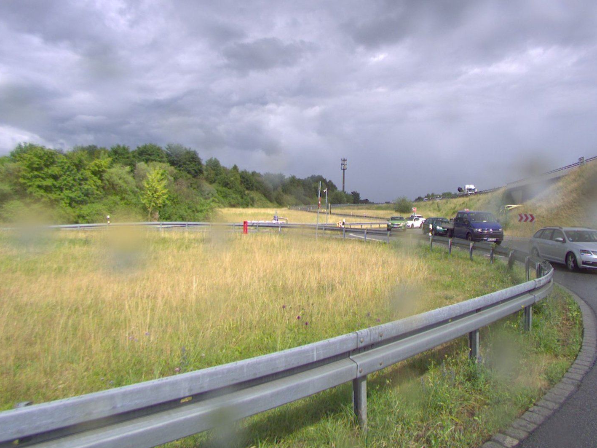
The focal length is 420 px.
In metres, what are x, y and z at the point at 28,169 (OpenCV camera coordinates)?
(-30.10, -5.86, 48.53)

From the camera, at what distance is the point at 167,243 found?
26982 millimetres

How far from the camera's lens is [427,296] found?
8885 millimetres

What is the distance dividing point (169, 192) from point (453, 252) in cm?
4384

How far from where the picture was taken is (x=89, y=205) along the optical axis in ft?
158

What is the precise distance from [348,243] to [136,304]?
17.6 metres

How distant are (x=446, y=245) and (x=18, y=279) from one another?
17862 millimetres

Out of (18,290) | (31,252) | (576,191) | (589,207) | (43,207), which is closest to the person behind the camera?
(18,290)

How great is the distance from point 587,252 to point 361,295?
30.5ft

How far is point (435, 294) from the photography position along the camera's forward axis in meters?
9.43

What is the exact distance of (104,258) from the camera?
20.5 meters

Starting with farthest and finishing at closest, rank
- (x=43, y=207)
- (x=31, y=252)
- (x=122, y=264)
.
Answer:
(x=43, y=207), (x=31, y=252), (x=122, y=264)

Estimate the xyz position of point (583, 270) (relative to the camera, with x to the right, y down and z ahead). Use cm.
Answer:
(932, 146, 1317)

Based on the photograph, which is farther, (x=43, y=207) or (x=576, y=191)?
(x=43, y=207)

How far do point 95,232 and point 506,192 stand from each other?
7094 cm

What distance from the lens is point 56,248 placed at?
79.8 ft

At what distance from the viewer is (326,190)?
123ft

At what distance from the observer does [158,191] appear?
49667 mm

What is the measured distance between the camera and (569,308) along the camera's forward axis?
7.67 metres

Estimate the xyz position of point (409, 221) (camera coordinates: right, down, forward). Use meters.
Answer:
(13.38, -0.32, 49.51)

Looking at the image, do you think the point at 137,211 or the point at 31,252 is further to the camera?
the point at 137,211

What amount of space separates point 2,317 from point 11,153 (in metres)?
56.8
